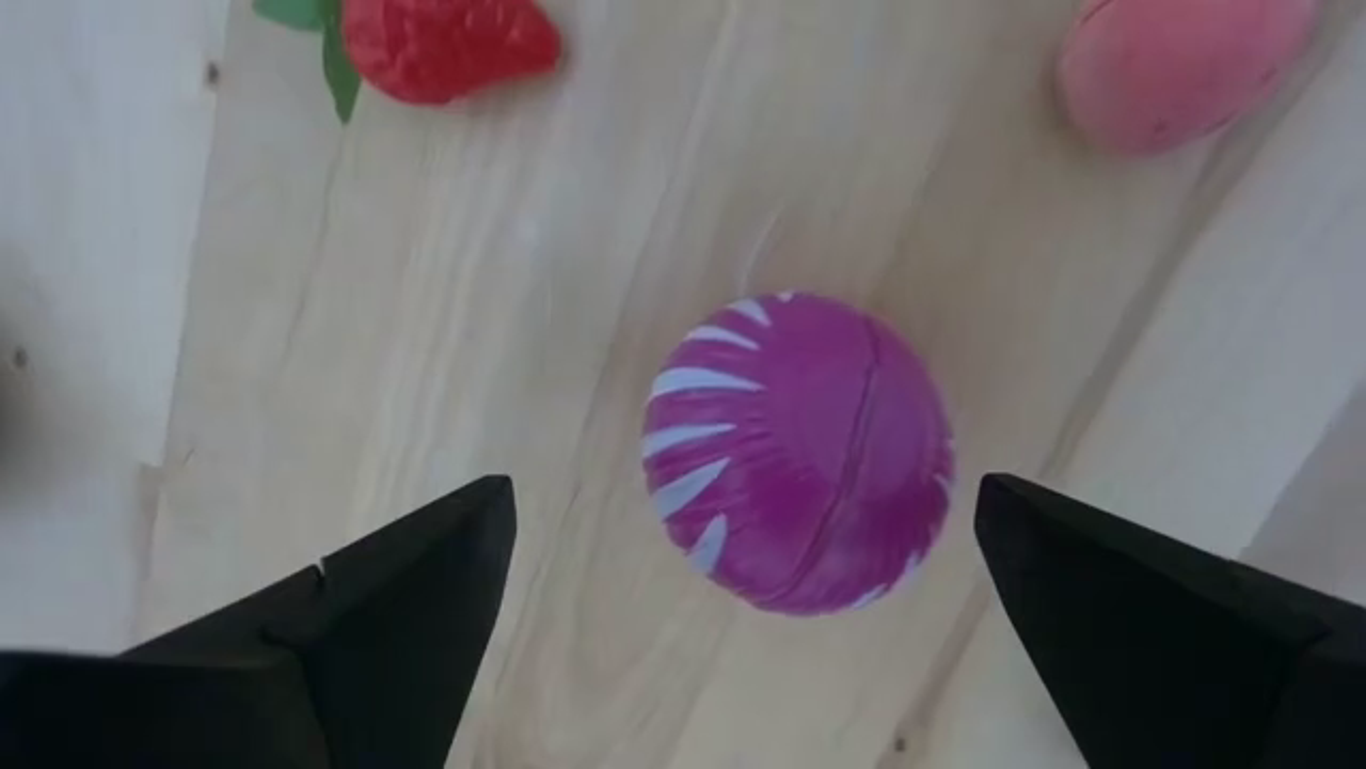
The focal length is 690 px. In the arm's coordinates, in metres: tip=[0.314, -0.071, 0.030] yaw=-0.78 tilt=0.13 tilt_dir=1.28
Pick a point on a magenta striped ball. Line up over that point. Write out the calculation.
Magenta striped ball: pixel (799, 445)
Where the gripper would land: (752, 512)
Error right in the picture ≈ 0.007 m
Error up in the picture ≈ 0.013 m
Picture right, in the arm's axes = (cos(yaw), sin(yaw)) = (cos(-0.78), sin(-0.78)) = (0.711, -0.703)
Picture up, in the arm's axes = (-sin(yaw), cos(yaw)) = (0.703, 0.711)
Move = error right * picture right + error up * picture up = 0.007 * (0.711, -0.703) + 0.013 * (0.703, 0.711) = (0.014, 0.004) m
Target = tip + move = (0.314, -0.071) + (0.014, 0.004) = (0.328, -0.067) m
Length of the move = sqrt(0.014^2 + 0.004^2) = 0.015 m
Lined up before moving (within 0.02 m)? 0.015 < 0.02, so yes
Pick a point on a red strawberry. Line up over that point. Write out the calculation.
Red strawberry: pixel (434, 50)
Where the gripper would land: (752, 512)
Error right in the picture ≈ -0.053 m
Error up in the picture ≈ 0.072 m
Picture right, in the arm's axes = (cos(yaw), sin(yaw)) = (cos(-0.78), sin(-0.78)) = (0.711, -0.703)
Picture up, in the arm's axes = (-sin(yaw), cos(yaw)) = (0.703, 0.711)
Move = error right * picture right + error up * picture up = -0.053 * (0.711, -0.703) + 0.072 * (0.703, 0.711) = (0.013, 0.088) m
Target = tip + move = (0.314, -0.071) + (0.013, 0.088) = (0.327, 0.017) m
Length of the move = sqrt(0.013^2 + 0.088^2) = 0.089 m
Lined up before moving (within 0.02 m)? 0.089 >= 0.02, so no
